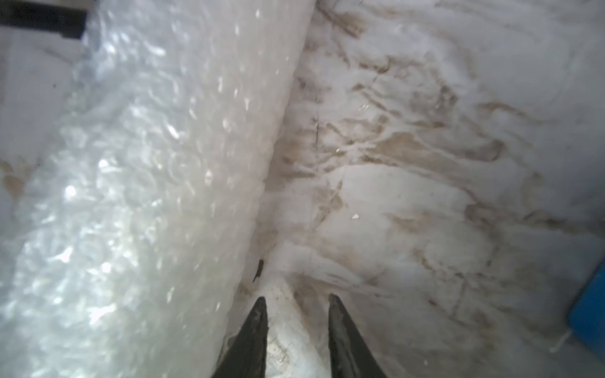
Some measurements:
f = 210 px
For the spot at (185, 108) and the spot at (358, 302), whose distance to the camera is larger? the spot at (358, 302)
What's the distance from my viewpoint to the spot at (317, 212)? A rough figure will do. 121 mm
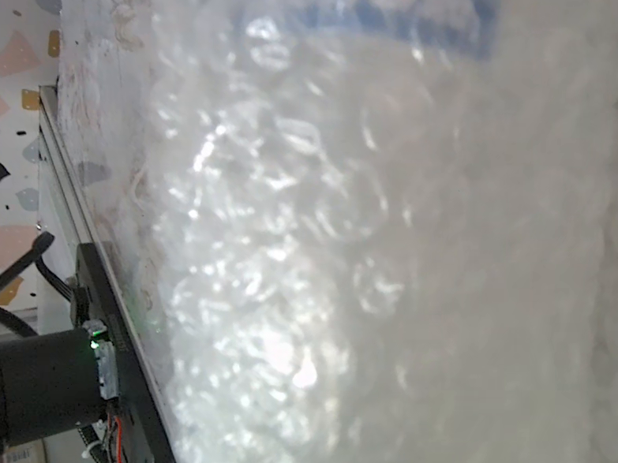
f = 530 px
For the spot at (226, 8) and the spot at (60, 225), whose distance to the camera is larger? the spot at (60, 225)
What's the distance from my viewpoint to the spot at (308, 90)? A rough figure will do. 67 mm
